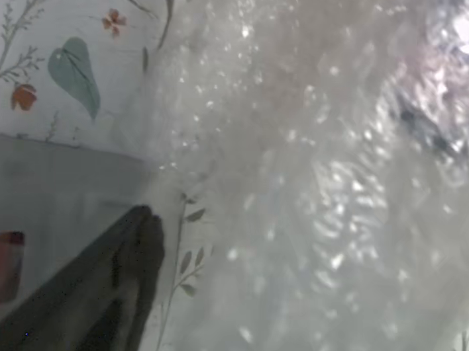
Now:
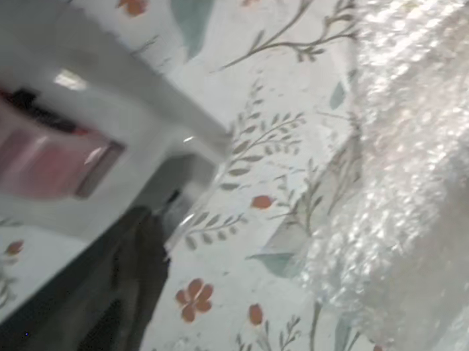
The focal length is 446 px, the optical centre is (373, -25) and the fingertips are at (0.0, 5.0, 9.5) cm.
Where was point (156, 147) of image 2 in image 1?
[56, 221]
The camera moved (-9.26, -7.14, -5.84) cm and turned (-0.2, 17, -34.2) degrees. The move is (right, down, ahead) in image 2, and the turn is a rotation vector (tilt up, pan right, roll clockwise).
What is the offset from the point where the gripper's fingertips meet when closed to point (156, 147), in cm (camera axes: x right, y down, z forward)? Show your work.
Same point in image 1: (56, 221)
Lens distortion: small
Without the rotation = (56, 221) rotated by (0.2, -17, 34.2) degrees = (-336, -40)
Shift in x = -336 - 156 = -492 px
Pixels from centre = -336 - 373 = -709 px
Depth = (focal length * move right - pixels from centre * move ahead) / shift = (446 * (-9.26) - (-709) * (-5.84)) / (-492) = (-4129.96 - 4140.56) / (-492) = -8270.52 / (-492) = 16.8 cm
Right of the camera ≈ -8.2 cm
Down from the camera ≈ 6.1 cm
Offset = (right, down, depth) - fingertips = (-8.2, 6.1, 16.8) - (0.0, 5.0, 9.5) = (-8.2, 1.1, 7.3) cm
Between the fingers? no
